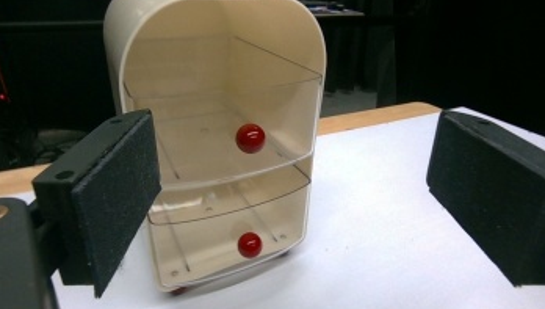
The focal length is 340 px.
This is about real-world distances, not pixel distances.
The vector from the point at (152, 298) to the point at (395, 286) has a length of 0.191 meters.
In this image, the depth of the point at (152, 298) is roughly 0.260 meters.
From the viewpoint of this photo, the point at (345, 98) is 2.791 meters away.
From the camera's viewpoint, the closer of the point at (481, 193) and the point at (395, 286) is the point at (481, 193).
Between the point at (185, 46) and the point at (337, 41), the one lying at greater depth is the point at (337, 41).
